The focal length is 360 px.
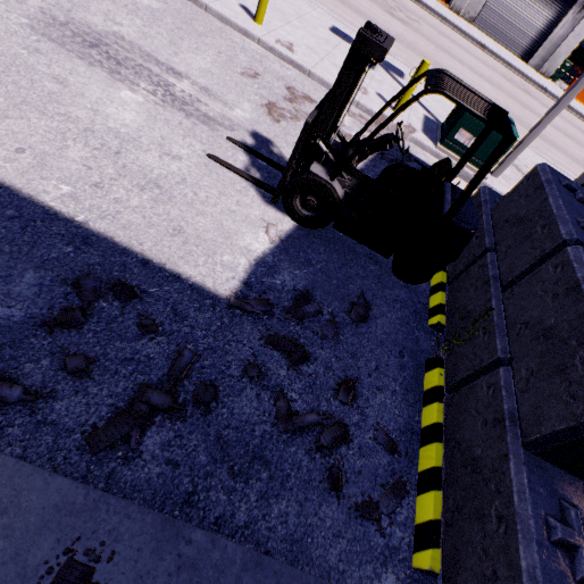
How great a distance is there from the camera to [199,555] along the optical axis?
7.20ft

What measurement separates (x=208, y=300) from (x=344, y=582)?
2.68m

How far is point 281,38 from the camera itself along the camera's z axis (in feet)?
28.1

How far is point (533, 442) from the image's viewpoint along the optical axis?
283 centimetres

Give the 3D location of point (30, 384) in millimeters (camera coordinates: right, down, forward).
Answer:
(-1884, 677, 2757)

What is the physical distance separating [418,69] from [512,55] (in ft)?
83.8

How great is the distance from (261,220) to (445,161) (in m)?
2.44

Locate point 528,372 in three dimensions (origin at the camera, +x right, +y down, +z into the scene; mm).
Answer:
(2208, 749, 3214)

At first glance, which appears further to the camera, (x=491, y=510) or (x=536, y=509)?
(x=491, y=510)

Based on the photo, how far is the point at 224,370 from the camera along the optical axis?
336 cm

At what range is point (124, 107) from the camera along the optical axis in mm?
5078

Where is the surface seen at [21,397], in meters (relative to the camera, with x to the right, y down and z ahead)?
(-1.90, 0.75, 2.69)

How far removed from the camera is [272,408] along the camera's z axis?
3.31m

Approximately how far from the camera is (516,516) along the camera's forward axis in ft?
8.64

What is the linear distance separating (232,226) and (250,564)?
11.1ft

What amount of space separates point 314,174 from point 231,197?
1.12 meters

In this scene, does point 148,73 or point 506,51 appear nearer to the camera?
point 148,73

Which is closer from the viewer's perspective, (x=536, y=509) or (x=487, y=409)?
(x=536, y=509)

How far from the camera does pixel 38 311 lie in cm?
309

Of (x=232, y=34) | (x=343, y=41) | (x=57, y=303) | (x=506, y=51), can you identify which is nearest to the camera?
(x=57, y=303)

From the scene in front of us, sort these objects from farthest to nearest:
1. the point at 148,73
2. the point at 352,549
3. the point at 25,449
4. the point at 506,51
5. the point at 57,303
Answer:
1. the point at 506,51
2. the point at 148,73
3. the point at 57,303
4. the point at 352,549
5. the point at 25,449

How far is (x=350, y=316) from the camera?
14.3 ft

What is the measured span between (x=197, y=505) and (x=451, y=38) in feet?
84.9
